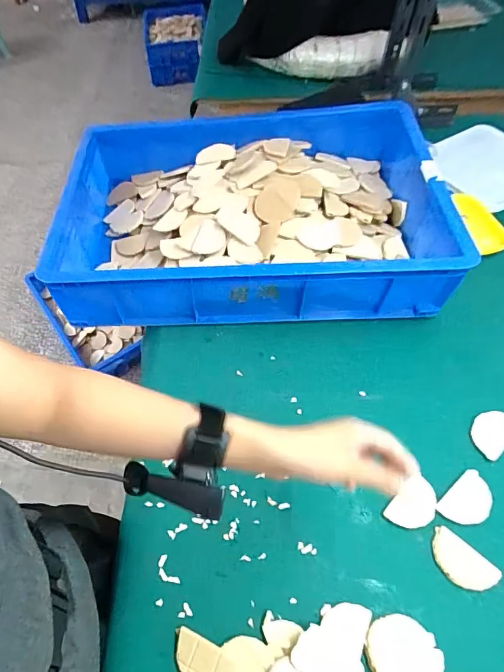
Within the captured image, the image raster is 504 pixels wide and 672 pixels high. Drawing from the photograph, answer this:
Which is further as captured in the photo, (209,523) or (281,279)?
(281,279)

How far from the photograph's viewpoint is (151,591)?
42.0 centimetres

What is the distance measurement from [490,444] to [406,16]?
963mm

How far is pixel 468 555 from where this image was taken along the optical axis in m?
0.47

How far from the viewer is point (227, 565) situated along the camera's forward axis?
17.55 inches

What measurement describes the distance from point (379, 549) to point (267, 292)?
0.37 metres

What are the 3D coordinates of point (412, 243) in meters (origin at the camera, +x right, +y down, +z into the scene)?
(0.270, -0.154, 0.758)

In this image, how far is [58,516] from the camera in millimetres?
395

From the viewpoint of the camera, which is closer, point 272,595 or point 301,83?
point 272,595

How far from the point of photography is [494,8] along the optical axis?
52.85 inches

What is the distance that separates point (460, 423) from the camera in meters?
0.56

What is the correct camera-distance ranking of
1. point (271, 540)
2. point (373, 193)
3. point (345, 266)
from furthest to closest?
point (373, 193), point (345, 266), point (271, 540)

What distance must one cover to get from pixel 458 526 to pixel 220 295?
424 millimetres

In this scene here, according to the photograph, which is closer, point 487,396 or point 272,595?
point 272,595

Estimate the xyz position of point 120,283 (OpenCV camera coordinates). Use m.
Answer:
(-0.188, -0.072, 0.564)

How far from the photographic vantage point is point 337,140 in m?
0.85

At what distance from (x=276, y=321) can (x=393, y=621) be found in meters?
0.41

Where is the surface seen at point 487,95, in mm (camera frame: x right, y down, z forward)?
(570, -588, 1148)

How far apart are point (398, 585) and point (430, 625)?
0.143ft

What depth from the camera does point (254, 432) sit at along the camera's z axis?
0.34m

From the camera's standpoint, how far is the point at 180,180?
815mm

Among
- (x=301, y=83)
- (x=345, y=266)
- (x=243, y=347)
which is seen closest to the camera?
(x=345, y=266)

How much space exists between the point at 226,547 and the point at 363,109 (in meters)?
0.78
